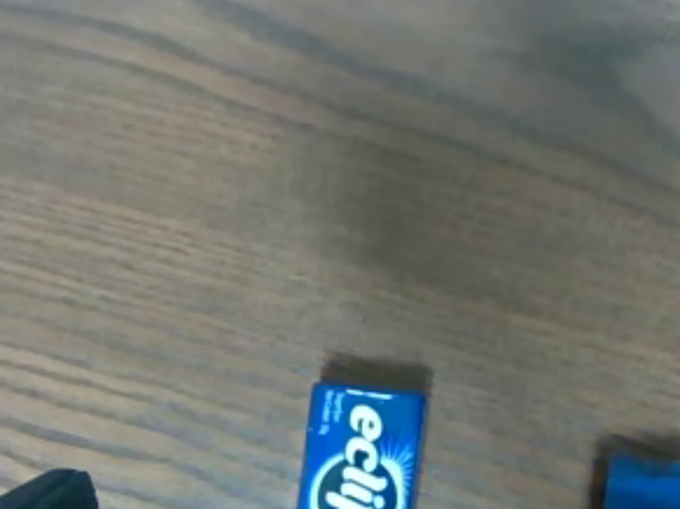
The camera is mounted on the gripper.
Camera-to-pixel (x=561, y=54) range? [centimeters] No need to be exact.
It's roughly 31 cm from the lens.

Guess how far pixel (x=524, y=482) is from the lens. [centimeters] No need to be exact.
It's 27 cm away.

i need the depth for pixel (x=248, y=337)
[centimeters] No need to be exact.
29 cm or so.

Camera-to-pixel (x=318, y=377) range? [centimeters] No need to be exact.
About 28 cm from the camera.

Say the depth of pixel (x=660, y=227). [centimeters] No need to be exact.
It's 29 cm away.

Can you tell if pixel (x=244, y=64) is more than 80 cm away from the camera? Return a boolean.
false

